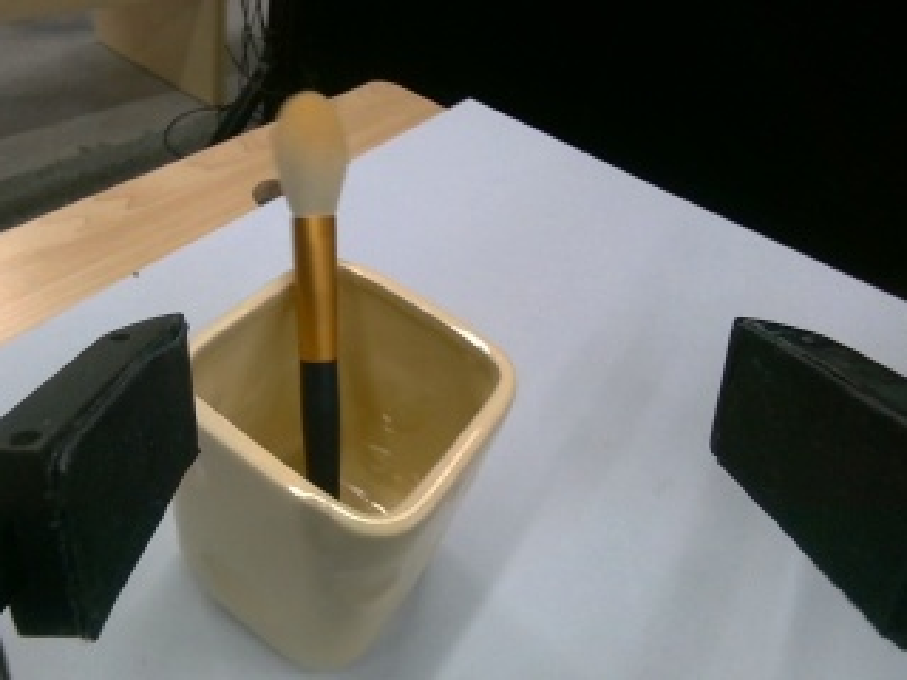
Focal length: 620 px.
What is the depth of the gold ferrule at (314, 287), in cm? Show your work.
Actual size ≈ 4.6 cm
Opposite edges: (314, 216), (314, 361)
Size in pixels = 361 − 216 = 145 px
Depth = focal length × actual size ÷ size in pixels = 620 × 4.6 ÷ 145 = 19.7 cm
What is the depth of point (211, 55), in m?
1.784
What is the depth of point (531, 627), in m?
0.249
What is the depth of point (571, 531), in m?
0.284
